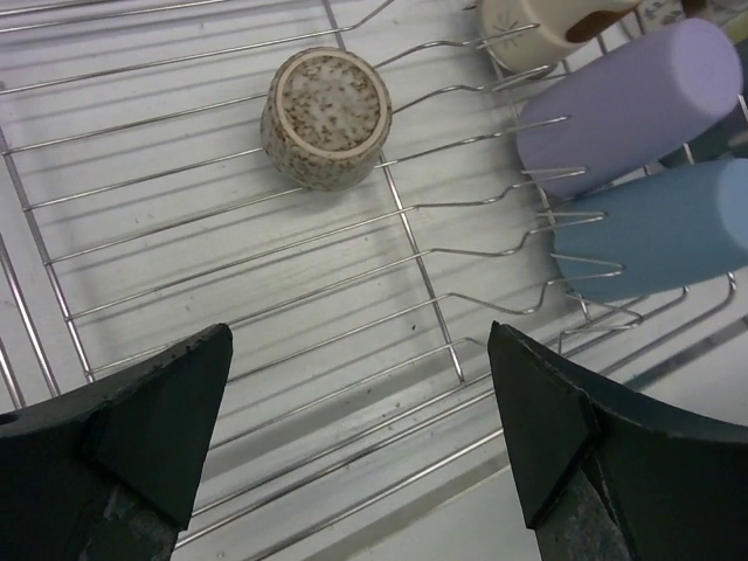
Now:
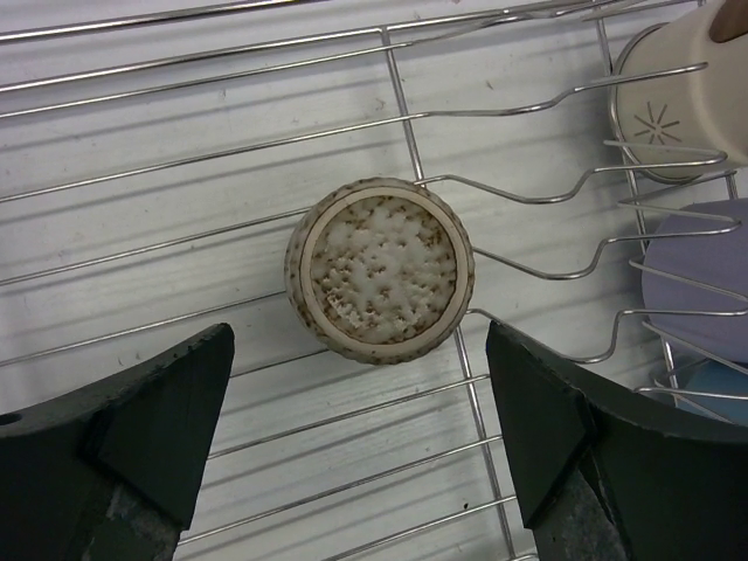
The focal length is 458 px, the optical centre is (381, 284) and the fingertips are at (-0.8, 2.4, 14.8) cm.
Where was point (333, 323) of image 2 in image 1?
[301, 138]
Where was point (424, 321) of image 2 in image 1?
[361, 138]
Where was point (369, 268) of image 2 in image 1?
[321, 104]
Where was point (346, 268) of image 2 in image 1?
[305, 104]
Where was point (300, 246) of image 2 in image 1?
[274, 87]
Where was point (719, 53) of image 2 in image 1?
out of view
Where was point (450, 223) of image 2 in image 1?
[372, 73]
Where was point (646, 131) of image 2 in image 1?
[502, 35]
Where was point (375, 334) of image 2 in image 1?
[330, 146]
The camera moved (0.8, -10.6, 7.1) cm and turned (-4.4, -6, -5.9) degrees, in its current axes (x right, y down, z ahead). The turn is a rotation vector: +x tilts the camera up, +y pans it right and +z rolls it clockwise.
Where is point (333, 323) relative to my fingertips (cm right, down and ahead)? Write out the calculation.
Same point in image 1: (301, 138)
Lens distortion: small
Corrected for the turn = (301, 138) rotated by (4.4, 6, 5.9) degrees = (366, 95)
Shift in y = 95 − 323 = -228 px
Pixels from centre = 95 − 284 = -189 px
Depth = (focal length × move down − pixels from centre × move ahead) / shift = (458 × (-10.6) − (-189) × 7.1) / (-228) = (-4854.8 − (-1341.9)) / (-228) = -3512.9 / (-228) = 15.4 cm
Right of the camera = (x − centre x) × depth / focal length = (333 − 381) × 15.4 / 458 = -1.6 cm
Down from the camera = (y − centre y) × depth / focal length = (323 − 284) × 15.4 / 458 = 1.3 cm
From the fingertips = (right, down, depth) − fingertips = (-1.6, 1.3, 15.4) − (-0.8, 2.4, 14.8) = (-0.8, -1.1, 0.6) cm
Between the fingers? maybe
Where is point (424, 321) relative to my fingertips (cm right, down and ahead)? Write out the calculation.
Same point in image 1: (361, 138)
Lens distortion: small
Corrected for the turn = (361, 138) rotated by (4.4, 6, 5.9) degrees = (427, 99)
Shift in y = 99 − 321 = -222 px
Pixels from centre = 99 − 284 = -185 px
Depth = (focal length × move down − pixels from centre × move ahead) / shift = (458 × (-10.6) − (-185) × 7.1) / (-222) = (-4854.8 − (-1313.5)) / (-222) = -3541.3 / (-222) = 16.0 cm
Right of the camera = (x − centre x) × depth / focal length = (424 − 381) × 16.0 / 458 = 1.5 cm
Down from the camera = (y − centre y) × depth / focal length = (321 − 284) × 16.0 / 458 = 1.3 cm
From the fingertips = (right, down, depth) − fingertips = (1.5, 1.3, 16.0) − (-0.8, 2.4, 14.8) = (2.3, -1.1, 1.2) cm
Between the fingers? no
